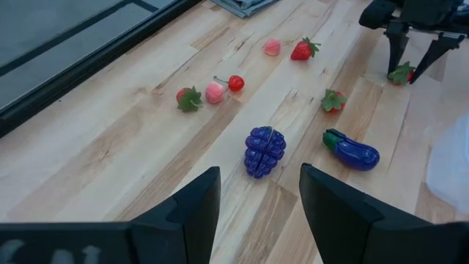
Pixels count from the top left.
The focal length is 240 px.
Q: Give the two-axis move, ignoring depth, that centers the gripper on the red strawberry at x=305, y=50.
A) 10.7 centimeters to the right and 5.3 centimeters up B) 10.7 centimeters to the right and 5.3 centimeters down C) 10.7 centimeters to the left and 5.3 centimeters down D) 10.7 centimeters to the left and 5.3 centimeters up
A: A) 10.7 centimeters to the right and 5.3 centimeters up
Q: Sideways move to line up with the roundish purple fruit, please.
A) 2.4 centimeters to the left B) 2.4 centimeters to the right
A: B) 2.4 centimeters to the right
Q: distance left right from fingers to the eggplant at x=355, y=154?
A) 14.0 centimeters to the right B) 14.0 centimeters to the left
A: A) 14.0 centimeters to the right
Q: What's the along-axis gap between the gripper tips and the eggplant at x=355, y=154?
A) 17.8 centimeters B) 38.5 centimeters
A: A) 17.8 centimeters
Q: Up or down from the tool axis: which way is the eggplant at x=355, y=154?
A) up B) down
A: B) down
